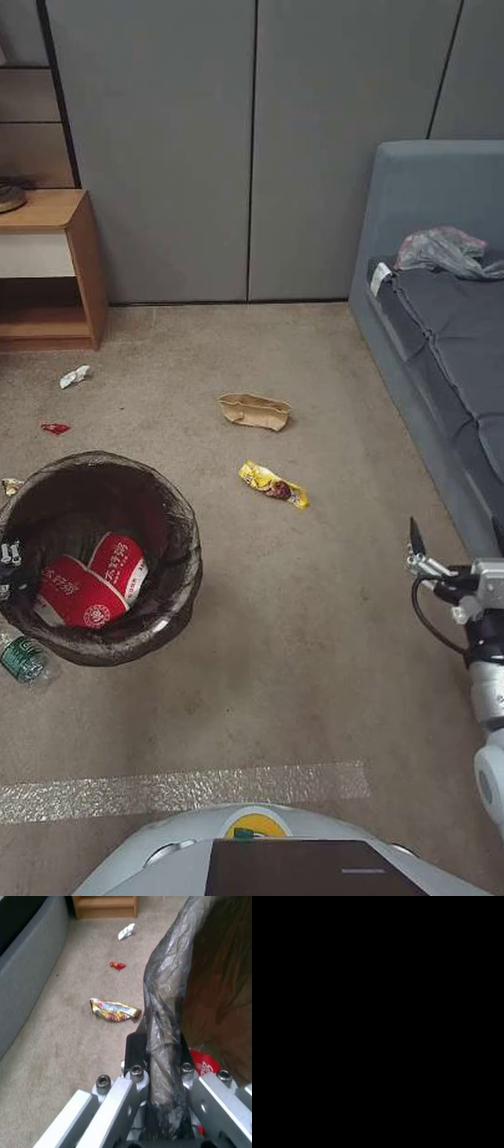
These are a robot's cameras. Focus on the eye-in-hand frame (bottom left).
| range to the spot at pixel <49, 1060> (centimeters) | 62.8 |
| measured depth of the spot at pixel <85, 1078> (centimeters) | 57.7 |
| nearer item, the spot at pixel <77, 929> vs the spot at pixel <87, 1028> | spot at pixel <87, 1028> |
| far object the spot at pixel <143, 941> vs the spot at pixel <67, 1060> | spot at pixel <143, 941> |
